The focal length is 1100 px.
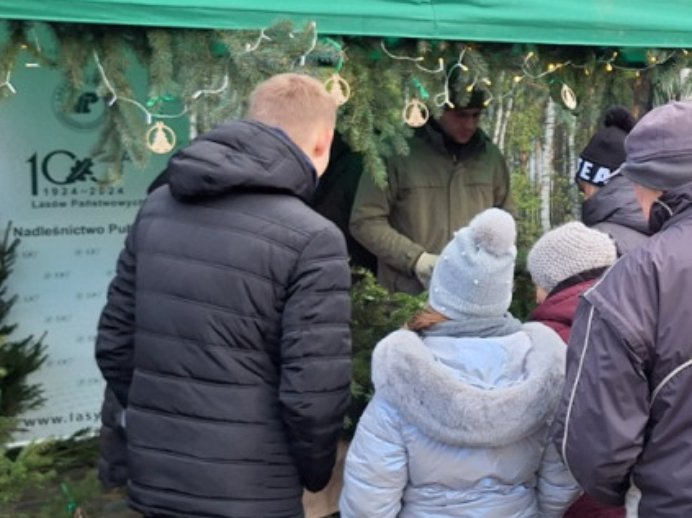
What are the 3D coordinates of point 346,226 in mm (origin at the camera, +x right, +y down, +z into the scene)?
(9, -147, 4976)

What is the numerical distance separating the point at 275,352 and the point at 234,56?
1.39m

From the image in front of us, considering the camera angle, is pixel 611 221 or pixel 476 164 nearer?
pixel 611 221

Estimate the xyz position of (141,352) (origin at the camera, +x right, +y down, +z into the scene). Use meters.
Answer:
(-0.44, 0.21, 2.56)

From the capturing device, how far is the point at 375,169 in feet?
12.5

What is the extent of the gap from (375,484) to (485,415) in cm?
31

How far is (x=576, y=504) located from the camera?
2.73 metres

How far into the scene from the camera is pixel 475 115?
4.31 meters

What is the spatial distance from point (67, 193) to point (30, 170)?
0.61ft

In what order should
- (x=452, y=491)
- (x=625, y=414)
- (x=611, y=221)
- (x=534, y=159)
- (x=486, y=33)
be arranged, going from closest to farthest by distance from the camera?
(x=625, y=414) → (x=452, y=491) → (x=611, y=221) → (x=486, y=33) → (x=534, y=159)

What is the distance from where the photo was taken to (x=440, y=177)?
14.5 ft

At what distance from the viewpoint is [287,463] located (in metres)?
2.51

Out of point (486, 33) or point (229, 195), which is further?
point (486, 33)

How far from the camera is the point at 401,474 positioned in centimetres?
250

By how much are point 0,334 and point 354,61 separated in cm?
217

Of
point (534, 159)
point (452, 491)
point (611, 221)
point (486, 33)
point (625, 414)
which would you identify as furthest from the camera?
point (534, 159)

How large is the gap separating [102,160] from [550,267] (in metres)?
2.50

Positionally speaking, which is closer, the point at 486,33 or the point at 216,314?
the point at 216,314

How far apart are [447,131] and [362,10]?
0.87m

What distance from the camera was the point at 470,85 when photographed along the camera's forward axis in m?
4.06

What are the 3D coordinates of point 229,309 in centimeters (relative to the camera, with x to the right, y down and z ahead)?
(-24, 11, 243)

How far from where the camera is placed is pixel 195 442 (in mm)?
2471

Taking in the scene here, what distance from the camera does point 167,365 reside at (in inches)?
98.6
